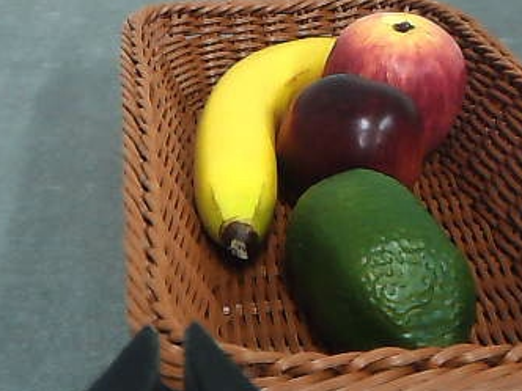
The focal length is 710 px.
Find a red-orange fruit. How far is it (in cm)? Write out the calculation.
Position in the image: (400, 57)
Opposite edges: (351, 24), (456, 113)
Size in pixels = sqrt((456 - 351)^2 + (113 - 24)^2) = 138 px
Real size ≈ 6.7 cm
Depth = focal length * real size / size in pixels = 710 * 6.7 / 138 = 34.5 cm
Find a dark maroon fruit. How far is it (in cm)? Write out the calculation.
Position in the image: (349, 126)
Opposite edges: (277, 143), (422, 121)
Size in pixels = sqrt((422 - 277)^2 + (143 - 121)^2) = 147 px
Real size ≈ 6.2 cm
Depth = focal length * real size / size in pixels = 710 * 6.2 / 147 = 29.9 cm
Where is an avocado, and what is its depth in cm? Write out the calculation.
Position in the image: (381, 259)
Opposite edges: (284, 262), (462, 254)
Size in pixels = sqrt((462 - 284)^2 + (262 - 254)^2) = 178 px
Real size ≈ 6.2 cm
Depth = focal length * real size / size in pixels = 710 * 6.2 / 178 = 24.7 cm
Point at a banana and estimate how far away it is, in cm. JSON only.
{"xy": [242, 134], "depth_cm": 31.6}
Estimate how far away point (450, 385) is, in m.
0.19
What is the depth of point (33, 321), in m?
0.29
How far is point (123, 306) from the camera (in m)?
0.30
